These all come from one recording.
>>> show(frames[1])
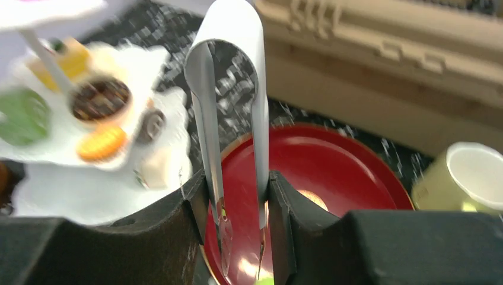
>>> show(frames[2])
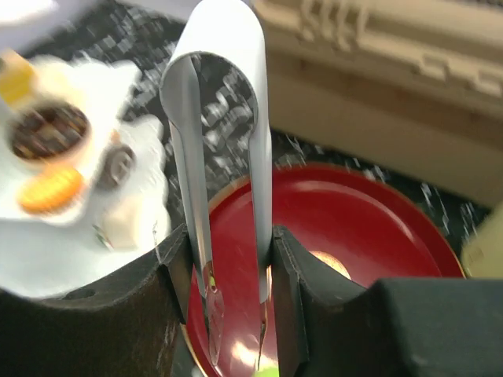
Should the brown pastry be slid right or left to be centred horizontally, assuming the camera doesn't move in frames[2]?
right
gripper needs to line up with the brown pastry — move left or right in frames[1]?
left
